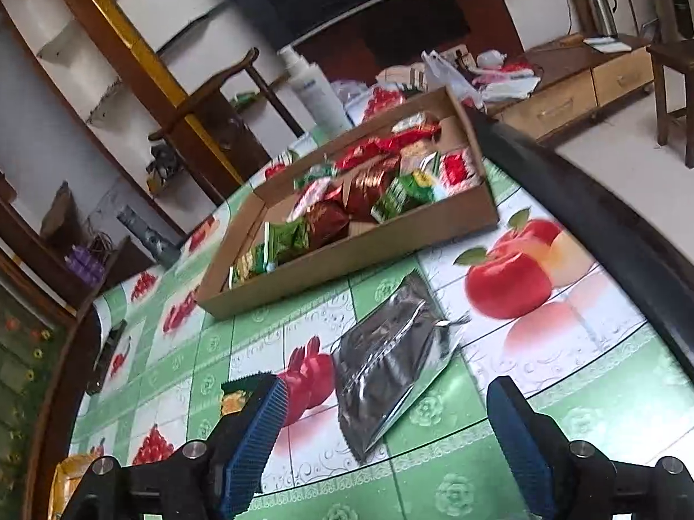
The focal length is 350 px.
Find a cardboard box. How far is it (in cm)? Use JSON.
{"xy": [352, 253], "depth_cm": 25.4}
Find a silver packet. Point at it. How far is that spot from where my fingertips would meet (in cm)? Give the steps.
Where the fingertips would meet: at (386, 384), depth ≈ 12.9 cm
Silver packet: at (392, 359), depth ≈ 19.0 cm
Forward = object depth − fingertip depth = 19.0 − 12.9 = 6.1 cm
Right of the fingertips ≈ 0.4 cm
Down from the fingertips ≈ 0.3 cm
Distance = √(forward² + right² + down²) = √(6.1² + 0.4² + 0.3²) = 6.1 cm
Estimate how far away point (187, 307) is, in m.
0.412
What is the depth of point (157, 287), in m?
0.549
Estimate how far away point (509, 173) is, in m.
0.259
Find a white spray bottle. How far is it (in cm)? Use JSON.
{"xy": [316, 90], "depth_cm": 39.0}
